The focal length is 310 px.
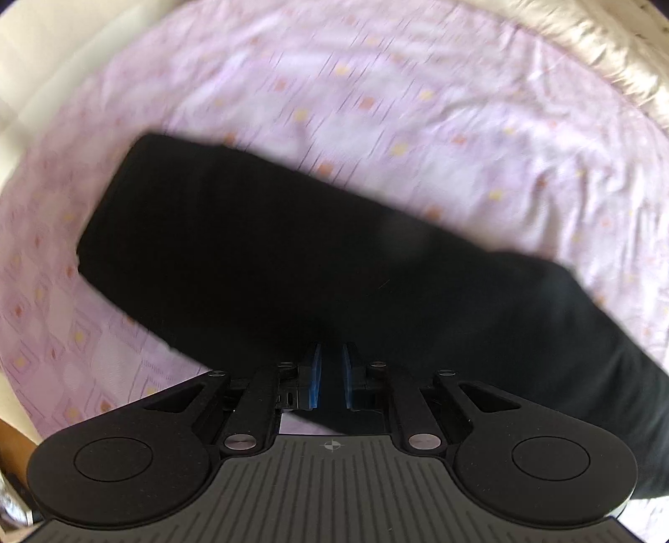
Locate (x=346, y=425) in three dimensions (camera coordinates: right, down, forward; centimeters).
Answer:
(0.8, 8.1, 15.8)

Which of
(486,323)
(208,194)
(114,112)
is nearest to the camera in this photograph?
(486,323)

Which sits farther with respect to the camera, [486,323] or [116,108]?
[116,108]

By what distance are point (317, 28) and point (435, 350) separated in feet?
1.195

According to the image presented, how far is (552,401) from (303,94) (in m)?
0.316

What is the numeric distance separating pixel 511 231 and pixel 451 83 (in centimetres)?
16.4

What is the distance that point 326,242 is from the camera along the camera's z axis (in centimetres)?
18.0

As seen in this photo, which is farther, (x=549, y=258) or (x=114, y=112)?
(x=114, y=112)

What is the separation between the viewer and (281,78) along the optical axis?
251mm

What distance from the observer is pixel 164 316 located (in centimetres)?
17.8

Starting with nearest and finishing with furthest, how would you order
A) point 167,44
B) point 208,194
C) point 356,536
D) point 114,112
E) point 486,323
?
point 356,536 < point 486,323 < point 208,194 < point 114,112 < point 167,44

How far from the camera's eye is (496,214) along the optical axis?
21.2 centimetres

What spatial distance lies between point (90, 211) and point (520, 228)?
1.199ft

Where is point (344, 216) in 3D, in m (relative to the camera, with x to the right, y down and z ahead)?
(0.007, -0.037, 0.185)

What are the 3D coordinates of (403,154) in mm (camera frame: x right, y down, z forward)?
(55, -97, 225)

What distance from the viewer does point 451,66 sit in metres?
0.259

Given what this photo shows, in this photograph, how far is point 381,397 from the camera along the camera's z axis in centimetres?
9.2

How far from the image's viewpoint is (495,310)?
0.168 meters

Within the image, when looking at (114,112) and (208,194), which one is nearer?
(208,194)

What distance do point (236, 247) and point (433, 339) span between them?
12.7 cm

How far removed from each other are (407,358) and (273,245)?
10.0 centimetres

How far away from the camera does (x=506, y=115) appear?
237mm

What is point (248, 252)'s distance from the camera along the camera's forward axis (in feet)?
0.588
